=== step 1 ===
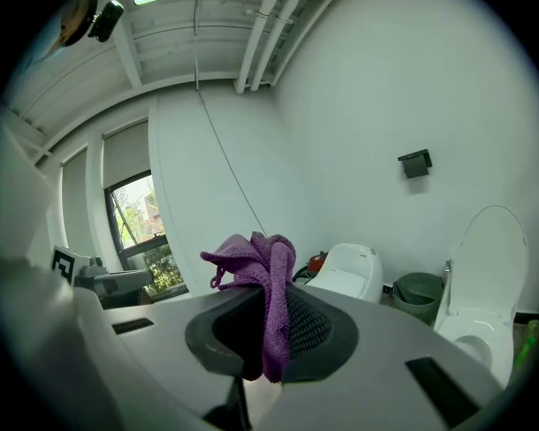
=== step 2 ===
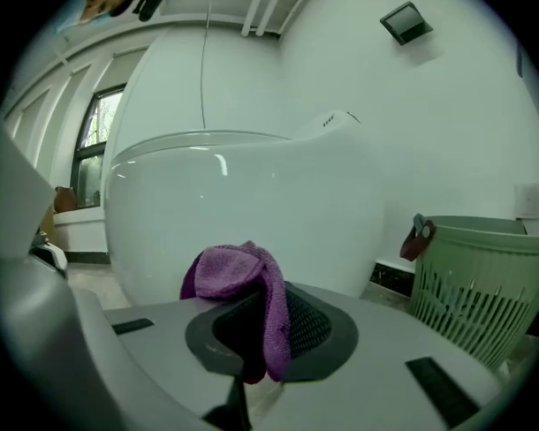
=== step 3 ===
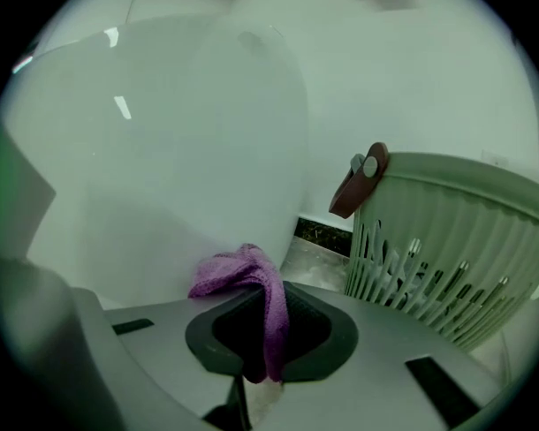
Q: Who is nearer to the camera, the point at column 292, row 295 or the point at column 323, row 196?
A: It's the point at column 292, row 295.
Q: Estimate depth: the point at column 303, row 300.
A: That's 0.07 m.
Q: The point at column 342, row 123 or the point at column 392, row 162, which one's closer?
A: The point at column 392, row 162, I think.
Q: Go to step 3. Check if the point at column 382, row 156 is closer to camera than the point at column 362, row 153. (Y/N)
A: Y
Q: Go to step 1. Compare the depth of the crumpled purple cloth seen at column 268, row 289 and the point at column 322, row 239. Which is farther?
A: The point at column 322, row 239, it's more distant.
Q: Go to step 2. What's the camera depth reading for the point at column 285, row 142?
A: Around 0.15 m.
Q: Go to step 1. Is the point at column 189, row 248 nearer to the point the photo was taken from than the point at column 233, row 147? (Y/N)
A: Y
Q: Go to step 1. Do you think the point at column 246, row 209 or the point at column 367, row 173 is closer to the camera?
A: I'd say the point at column 367, row 173.
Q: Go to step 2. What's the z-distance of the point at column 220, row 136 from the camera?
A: 0.13 m or so.
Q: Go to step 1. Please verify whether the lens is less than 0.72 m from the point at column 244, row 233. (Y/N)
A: N
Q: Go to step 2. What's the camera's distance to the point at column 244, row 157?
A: Its depth is about 0.14 m.
